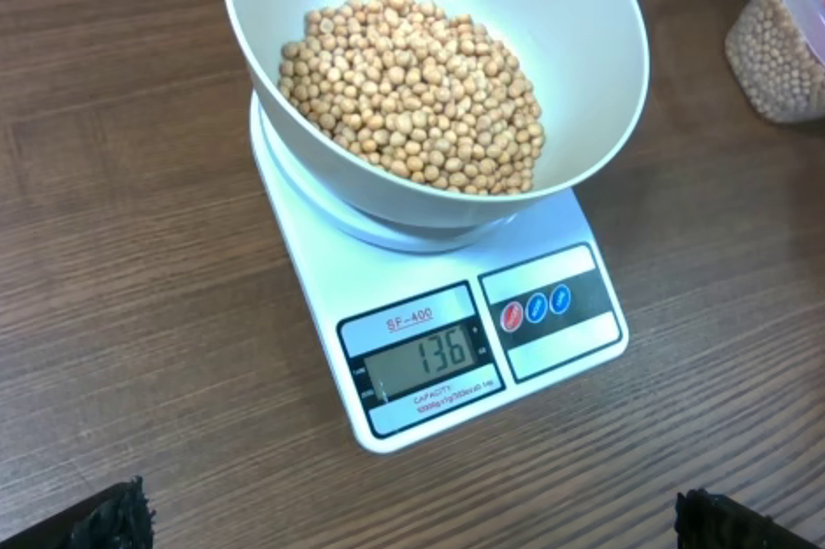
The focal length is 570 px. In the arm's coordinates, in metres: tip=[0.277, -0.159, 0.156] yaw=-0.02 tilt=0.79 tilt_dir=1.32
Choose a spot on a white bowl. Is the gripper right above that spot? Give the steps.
White bowl: pixel (576, 42)
Spot straight below the gripper: (335, 505)
Gap right in the image ≈ 0.092 m
Gap up in the image ≈ 0.206 m
Image right, in the arm's axes = (cos(yaw), sin(yaw)) = (cos(-0.02), sin(-0.02)) = (1.000, -0.020)
Image up, in the arm's axes = (-sin(yaw), cos(yaw)) = (0.020, 1.000)
Move = gap right × image right + gap up × image up = 0.092 × (1.000, -0.020) + 0.206 × (0.020, 1.000) = (0.096, 0.204) m
Target = tip + move = (0.277, -0.159) + (0.096, 0.204) = (0.373, 0.045) m
Length of the move = √(0.096² + 0.204²) = 0.225 m
Lined up (within 0.02 m)? 0.225 ≥ 0.02, so no
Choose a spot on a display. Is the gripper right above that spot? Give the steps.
Display: pixel (436, 353)
Spot straight below the gripper: (335, 505)
Gap right in the image ≈ 0.041 m
Gap up in the image ≈ 0.068 m
Image right, in the arm's axes = (cos(yaw), sin(yaw)) = (cos(-0.02), sin(-0.02)) = (1.000, -0.020)
Image up, in the arm's axes = (-sin(yaw), cos(yaw)) = (0.020, 1.000)
Move = gap right × image right + gap up × image up = 0.041 × (1.000, -0.020) + 0.068 × (0.020, 1.000) = (0.042, 0.067) m
Target = tip + move = (0.277, -0.159) + (0.042, 0.067) = (0.319, -0.092) m
Length of the move = √(0.042² + 0.067²) = 0.079 m
Lined up (within 0.02 m)? 0.079 ≥ 0.02, so no
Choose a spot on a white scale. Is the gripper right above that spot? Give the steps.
White scale: pixel (467, 314)
Spot straight below the gripper: (335, 505)
Gap right in the image ≈ 0.055 m
Gap up in the image ≈ 0.087 m
Image right, in the arm's axes = (cos(yaw), sin(yaw)) = (cos(-0.02), sin(-0.02)) = (1.000, -0.020)
Image up, in the arm's axes = (-sin(yaw), cos(yaw)) = (0.020, 1.000)
Move = gap right × image right + gap up × image up = 0.055 × (1.000, -0.020) + 0.087 × (0.020, 1.000) = (0.057, 0.086) m
Target = tip + move = (0.277, -0.159) + (0.057, 0.086) = (0.334, -0.073) m
Length of the move = √(0.057² + 0.086²) = 0.103 m
Lined up (within 0.02 m)? 0.103 ≥ 0.02, so no
